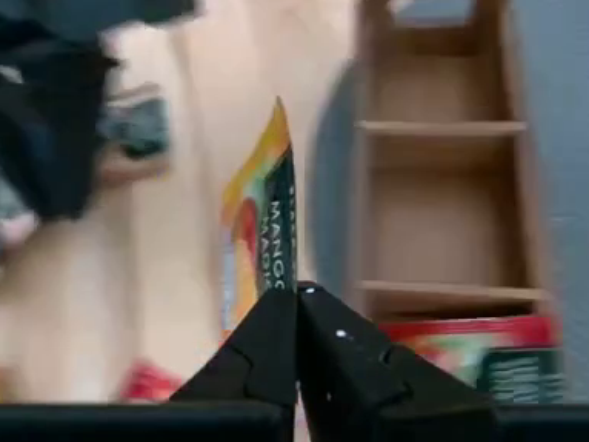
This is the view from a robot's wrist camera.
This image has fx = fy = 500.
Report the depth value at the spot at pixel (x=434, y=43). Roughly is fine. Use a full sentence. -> Seen from the camera, the spot at pixel (x=434, y=43) lies at a depth of 0.29 meters.
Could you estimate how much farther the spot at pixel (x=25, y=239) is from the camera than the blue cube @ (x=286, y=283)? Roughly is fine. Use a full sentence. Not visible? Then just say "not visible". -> not visible
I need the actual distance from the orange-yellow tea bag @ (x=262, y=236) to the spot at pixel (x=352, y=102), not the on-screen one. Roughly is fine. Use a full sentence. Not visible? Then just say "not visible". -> distance from the orange-yellow tea bag @ (x=262, y=236) to the spot at pixel (x=352, y=102) is roughly 0.19 meters
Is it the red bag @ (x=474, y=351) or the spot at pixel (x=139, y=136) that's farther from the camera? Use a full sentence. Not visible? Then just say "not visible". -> As for the red bag @ (x=474, y=351) and the spot at pixel (x=139, y=136), the farther away is the spot at pixel (x=139, y=136).
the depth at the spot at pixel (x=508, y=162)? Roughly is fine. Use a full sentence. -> The scene depth at the spot at pixel (x=508, y=162) is 0.25 meters.
